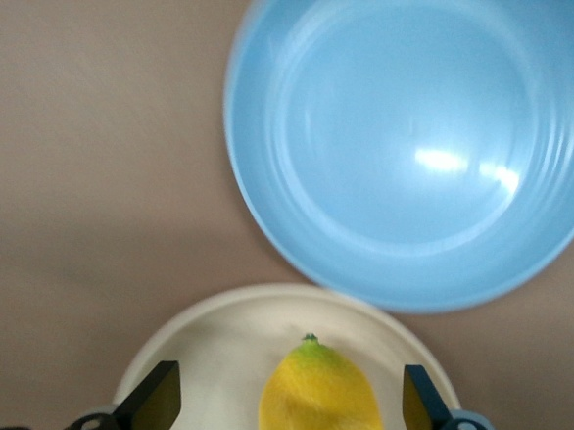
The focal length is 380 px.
Input: Teleop question: on the wrist feed, do I drive up or down to aim at the lemon?
Output: Down.
Input: how far do the fingers have to go forward to get to the lemon
[cm]
Output: 1.1 centimetres.
Input: To get my fingers lined up with the lemon, which way and how far do I move sideways (cm)?
Output: Right: 1.3 centimetres.
